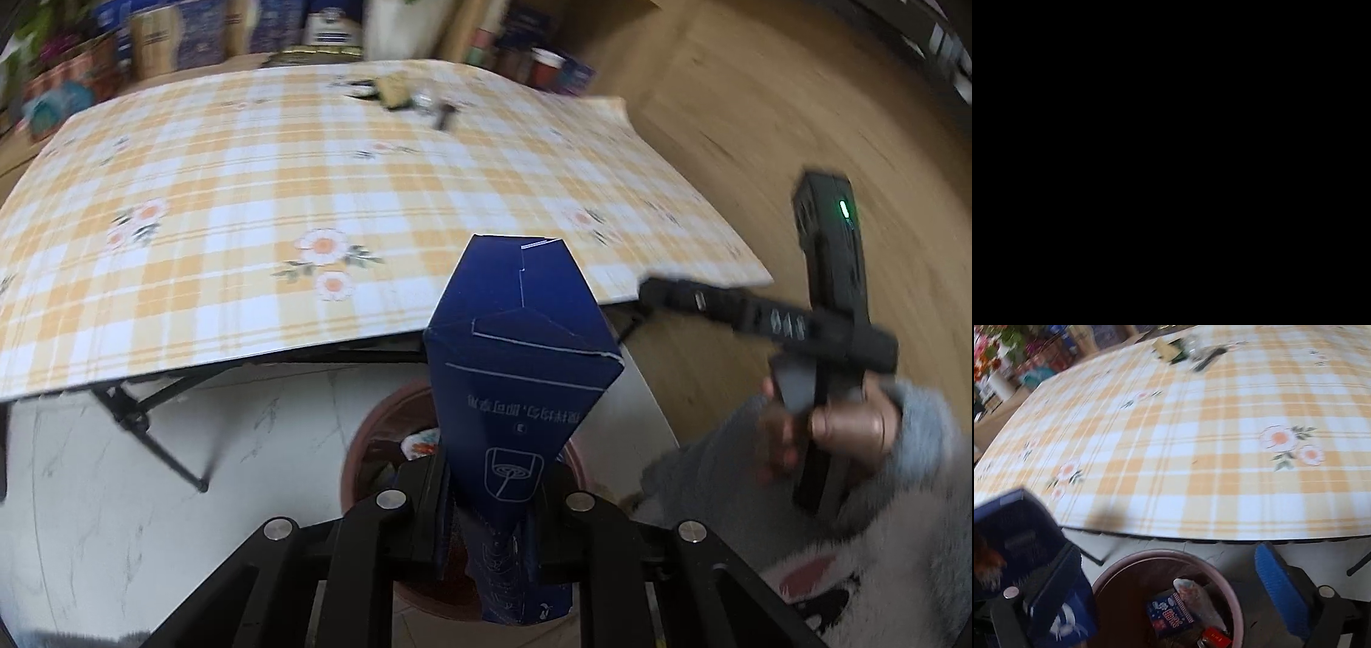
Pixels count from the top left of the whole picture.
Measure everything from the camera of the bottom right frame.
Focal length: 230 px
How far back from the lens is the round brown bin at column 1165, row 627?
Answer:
Roughly 396 mm from the viewpoint.
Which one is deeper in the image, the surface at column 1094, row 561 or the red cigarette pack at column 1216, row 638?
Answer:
The surface at column 1094, row 561 lies farther out.
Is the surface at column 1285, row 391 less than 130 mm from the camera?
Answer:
no
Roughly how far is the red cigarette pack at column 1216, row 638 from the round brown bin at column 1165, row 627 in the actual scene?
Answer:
My estimate is 106 mm.
